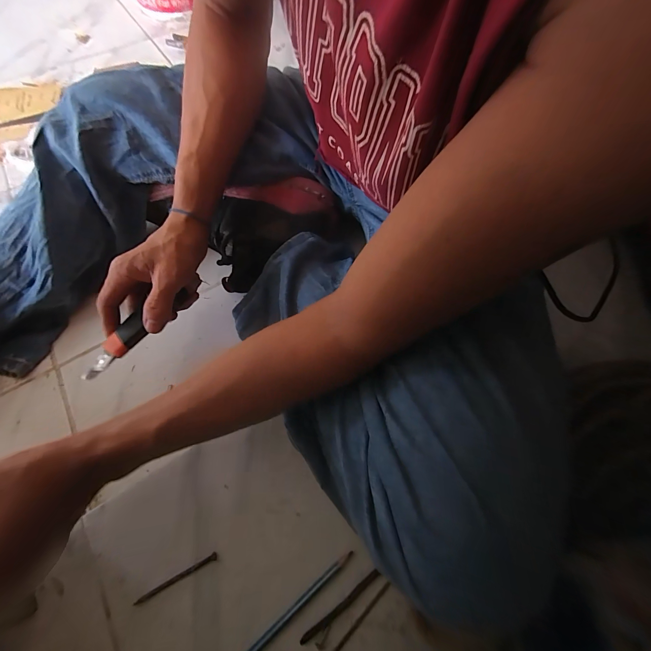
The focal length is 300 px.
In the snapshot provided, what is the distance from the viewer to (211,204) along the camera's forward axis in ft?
1.151

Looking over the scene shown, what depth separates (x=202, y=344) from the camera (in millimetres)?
415

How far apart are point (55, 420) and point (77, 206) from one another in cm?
27.2

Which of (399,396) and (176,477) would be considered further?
(176,477)

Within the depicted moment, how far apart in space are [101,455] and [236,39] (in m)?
0.425

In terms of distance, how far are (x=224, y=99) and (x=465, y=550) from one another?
453 mm

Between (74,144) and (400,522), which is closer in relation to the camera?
(400,522)

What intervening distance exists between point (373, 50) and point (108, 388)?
1.467ft

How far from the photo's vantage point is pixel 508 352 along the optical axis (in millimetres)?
219

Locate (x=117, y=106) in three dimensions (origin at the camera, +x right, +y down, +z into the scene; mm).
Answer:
(-246, -259, 351)

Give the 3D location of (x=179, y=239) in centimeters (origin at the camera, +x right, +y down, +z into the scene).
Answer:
(-15.9, -9.4, 32.3)

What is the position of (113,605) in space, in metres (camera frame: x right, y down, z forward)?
(-0.197, 0.260, 0.275)

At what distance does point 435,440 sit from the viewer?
0.637ft

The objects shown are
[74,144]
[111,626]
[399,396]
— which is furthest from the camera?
[74,144]

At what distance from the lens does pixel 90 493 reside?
25.9 cm

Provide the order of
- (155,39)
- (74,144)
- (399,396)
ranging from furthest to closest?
(155,39)
(74,144)
(399,396)

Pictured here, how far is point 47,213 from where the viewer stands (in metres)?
0.361

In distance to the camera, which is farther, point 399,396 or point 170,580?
point 170,580

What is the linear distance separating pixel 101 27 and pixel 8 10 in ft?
0.987

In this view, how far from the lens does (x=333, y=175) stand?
38.9 centimetres

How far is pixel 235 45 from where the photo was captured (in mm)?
314

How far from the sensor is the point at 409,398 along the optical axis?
0.214m

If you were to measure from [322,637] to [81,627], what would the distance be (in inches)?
8.60
